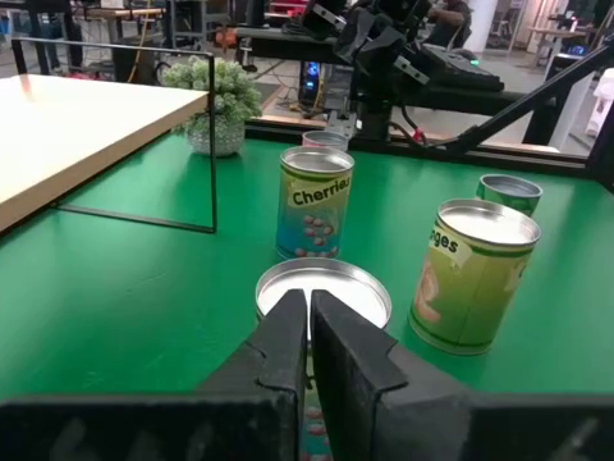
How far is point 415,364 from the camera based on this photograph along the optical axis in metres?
0.068

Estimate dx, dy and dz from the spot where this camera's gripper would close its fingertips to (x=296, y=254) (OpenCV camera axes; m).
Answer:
(-0.012, 0.003, 0.303)

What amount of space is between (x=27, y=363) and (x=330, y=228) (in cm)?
27.1

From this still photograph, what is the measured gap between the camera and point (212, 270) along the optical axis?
392mm

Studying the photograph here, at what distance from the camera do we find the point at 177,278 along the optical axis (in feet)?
1.236

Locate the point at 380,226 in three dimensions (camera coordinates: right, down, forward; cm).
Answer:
(8.6, -0.5, 50.4)

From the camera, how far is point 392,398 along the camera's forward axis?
0.186 feet

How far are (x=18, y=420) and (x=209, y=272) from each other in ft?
1.194

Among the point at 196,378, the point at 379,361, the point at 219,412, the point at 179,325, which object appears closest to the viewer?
the point at 219,412

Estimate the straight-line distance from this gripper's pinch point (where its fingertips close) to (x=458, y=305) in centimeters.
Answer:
23.2

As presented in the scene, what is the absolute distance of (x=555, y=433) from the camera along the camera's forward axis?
3.8 cm

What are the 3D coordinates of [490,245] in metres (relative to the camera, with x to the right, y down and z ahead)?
(0.119, 0.010, 0.282)

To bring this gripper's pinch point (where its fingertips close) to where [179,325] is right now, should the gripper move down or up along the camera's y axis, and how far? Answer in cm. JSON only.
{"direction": "down", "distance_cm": 5.6}

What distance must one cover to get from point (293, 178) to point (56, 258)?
0.245 metres

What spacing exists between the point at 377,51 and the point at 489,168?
1.097 feet

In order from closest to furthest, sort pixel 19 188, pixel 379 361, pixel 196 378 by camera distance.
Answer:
pixel 379 361 < pixel 19 188 < pixel 196 378

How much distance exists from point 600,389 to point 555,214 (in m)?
0.321

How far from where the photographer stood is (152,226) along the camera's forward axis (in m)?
0.454

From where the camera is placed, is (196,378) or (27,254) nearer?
(196,378)

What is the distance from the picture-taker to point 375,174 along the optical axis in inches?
25.70

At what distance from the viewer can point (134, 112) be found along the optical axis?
30.9 centimetres

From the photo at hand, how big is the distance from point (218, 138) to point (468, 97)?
0.713 metres

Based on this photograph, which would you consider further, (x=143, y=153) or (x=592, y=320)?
(x=143, y=153)

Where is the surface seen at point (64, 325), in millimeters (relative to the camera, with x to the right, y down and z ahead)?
(-192, 76, 311)

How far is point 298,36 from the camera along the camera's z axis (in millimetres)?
1090

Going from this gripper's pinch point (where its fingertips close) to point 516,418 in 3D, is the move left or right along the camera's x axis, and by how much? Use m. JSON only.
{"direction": "right", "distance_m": 0.017}

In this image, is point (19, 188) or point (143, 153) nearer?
point (19, 188)
